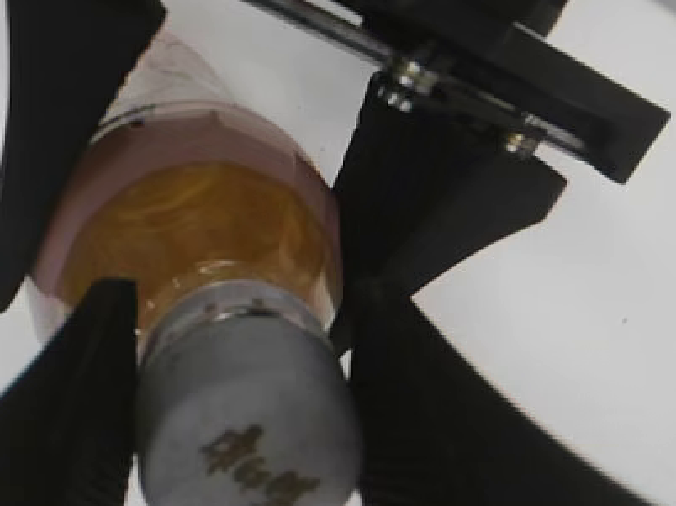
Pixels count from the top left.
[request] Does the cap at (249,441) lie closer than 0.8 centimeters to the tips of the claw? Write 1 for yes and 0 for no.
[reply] 0
